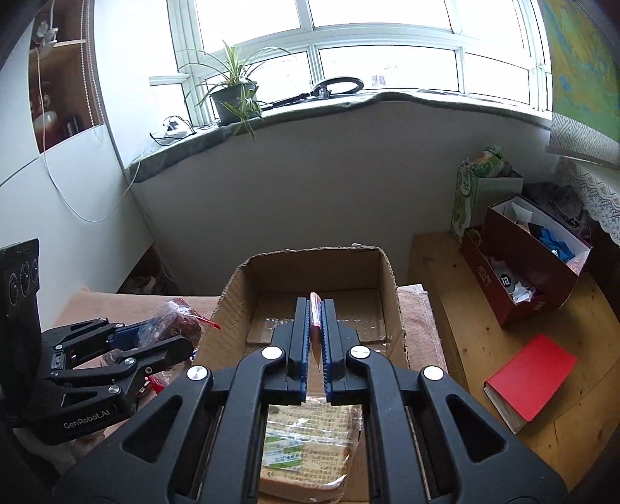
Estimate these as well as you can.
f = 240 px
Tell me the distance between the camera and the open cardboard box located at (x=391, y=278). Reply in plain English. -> About 21.2 cm from the camera.
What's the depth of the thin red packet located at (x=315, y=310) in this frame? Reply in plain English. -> 10.9 cm from the camera.
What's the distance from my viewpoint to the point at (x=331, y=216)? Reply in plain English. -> Close to 72.1 cm.
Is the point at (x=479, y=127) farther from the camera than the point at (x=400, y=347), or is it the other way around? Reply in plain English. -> The point at (x=479, y=127), by depth.
